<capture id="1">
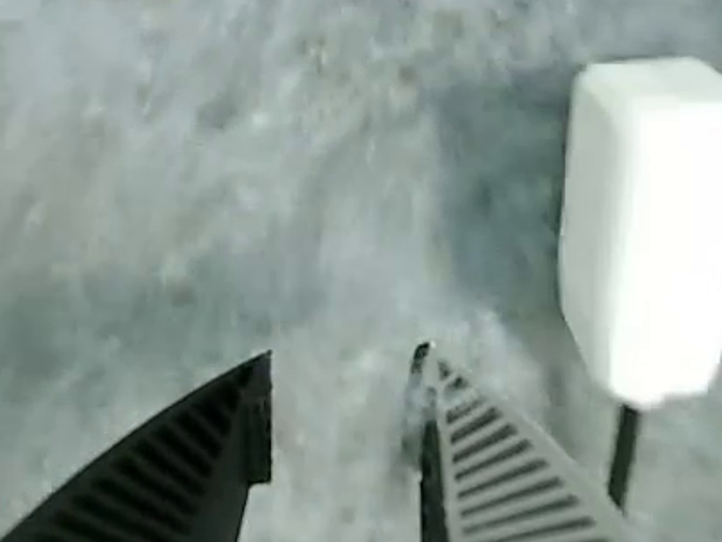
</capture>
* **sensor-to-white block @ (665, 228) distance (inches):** 4.8
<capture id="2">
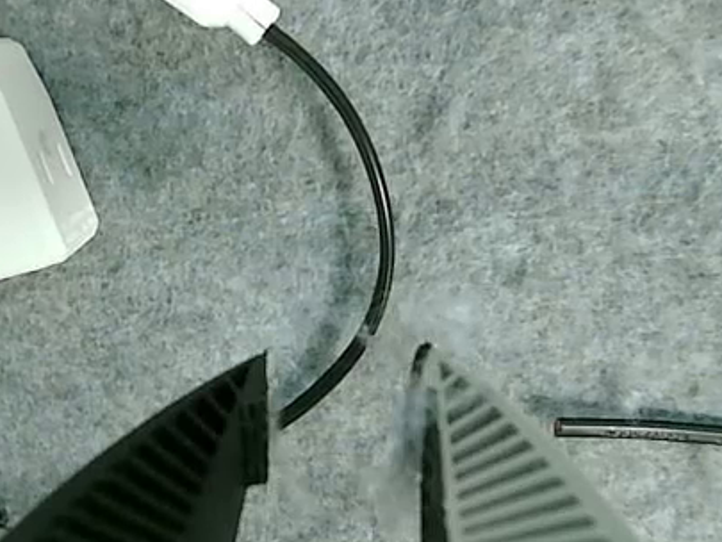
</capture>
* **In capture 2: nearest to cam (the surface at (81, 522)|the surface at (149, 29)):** surface at (81, 522)
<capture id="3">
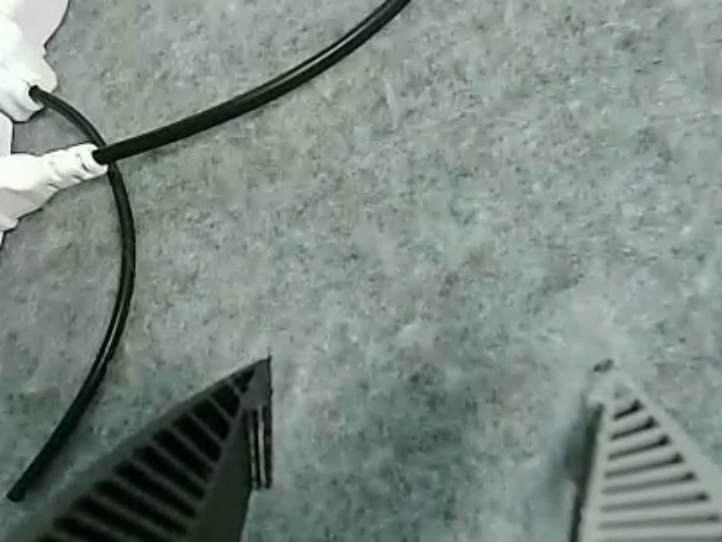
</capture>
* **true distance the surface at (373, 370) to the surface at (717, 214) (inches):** 2.9
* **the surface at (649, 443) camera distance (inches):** 4.2
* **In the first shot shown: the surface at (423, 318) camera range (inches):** 6.1
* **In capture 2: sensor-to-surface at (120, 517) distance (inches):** 3.7
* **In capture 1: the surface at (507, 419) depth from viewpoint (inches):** 4.4
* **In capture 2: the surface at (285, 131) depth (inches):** 7.1
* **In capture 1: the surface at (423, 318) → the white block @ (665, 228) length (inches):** 1.9
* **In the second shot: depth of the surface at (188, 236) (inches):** 7.5
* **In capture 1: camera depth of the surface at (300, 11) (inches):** 5.1
